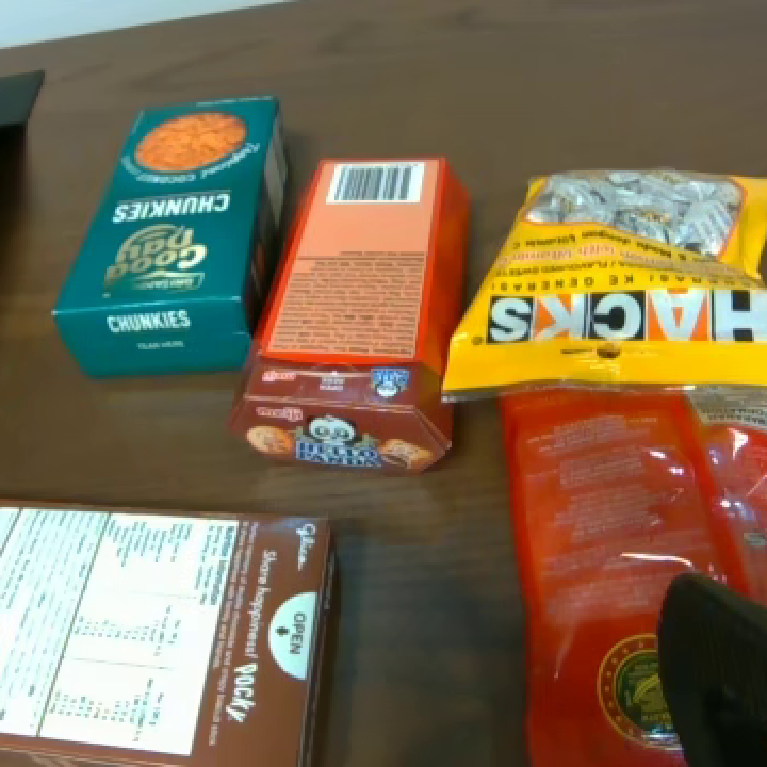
What distance separates the brown box @ x=339, y=397 from the camera? Report lengths in m.
0.234m
The brown box @ x=339, y=397: how wide? Report lengths in m.
0.069m
